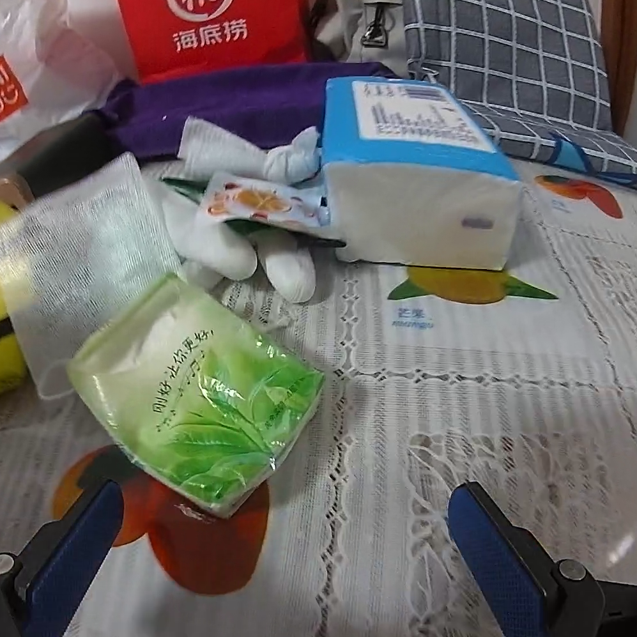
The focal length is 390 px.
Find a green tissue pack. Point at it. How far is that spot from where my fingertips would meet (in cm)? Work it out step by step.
Where the fingertips would meet: at (288, 479), depth ≈ 12.9 cm
Green tissue pack: at (204, 402), depth ≈ 11.8 cm
Forward = object depth − fingertip depth = 11.8 − 12.9 = -1.1 cm
Right of the fingertips ≈ -2.6 cm
Down from the fingertips ≈ -2.7 cm
Distance = √(forward² + right² + down²) = √((-1.1)² + (-2.6)² + (-2.7)²) = 3.9 cm
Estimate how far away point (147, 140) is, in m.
0.28
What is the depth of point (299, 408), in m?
0.12
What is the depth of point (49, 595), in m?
0.06
